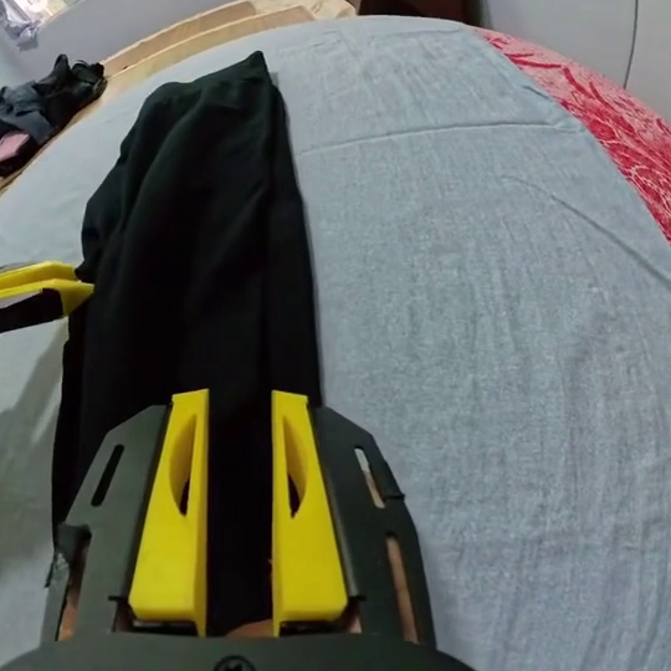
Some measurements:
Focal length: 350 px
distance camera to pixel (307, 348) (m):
0.23
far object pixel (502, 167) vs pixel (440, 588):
pixel (502, 167)
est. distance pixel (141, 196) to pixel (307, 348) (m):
0.24
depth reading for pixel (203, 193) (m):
0.30
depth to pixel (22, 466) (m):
0.22
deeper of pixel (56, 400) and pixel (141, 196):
pixel (141, 196)
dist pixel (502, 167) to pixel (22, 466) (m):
0.54
